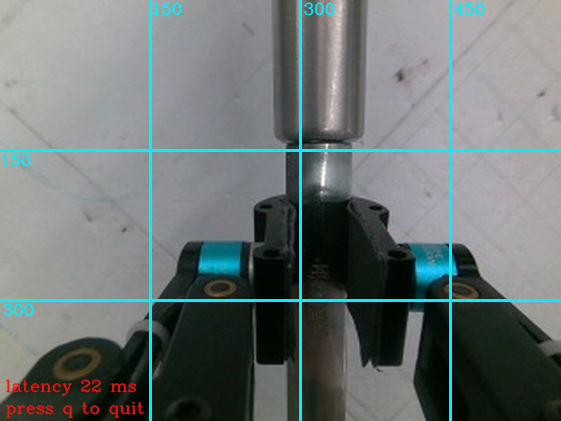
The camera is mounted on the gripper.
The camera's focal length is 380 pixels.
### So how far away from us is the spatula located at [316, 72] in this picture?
The estimated depth of the spatula located at [316, 72] from the camera is 0.084 metres.

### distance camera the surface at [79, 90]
The distance from the camera to the surface at [79, 90] comes out to 0.137 metres.

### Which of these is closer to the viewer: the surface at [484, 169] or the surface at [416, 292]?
The surface at [484, 169] and the surface at [416, 292] differ in depth, and the closer of them is the surface at [416, 292].

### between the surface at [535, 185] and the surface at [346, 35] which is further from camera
Between the surface at [346, 35] and the surface at [535, 185], the one that lies farther from the camera is the surface at [535, 185].

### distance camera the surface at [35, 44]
The z-distance from the camera to the surface at [35, 44] is 0.136 metres.

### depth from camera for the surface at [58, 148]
Looking through the camera, the surface at [58, 148] is about 0.139 metres away.

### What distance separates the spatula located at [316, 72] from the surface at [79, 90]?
The estimated distance from the surface at [79, 90] to the spatula located at [316, 72] is 0.098 metres.

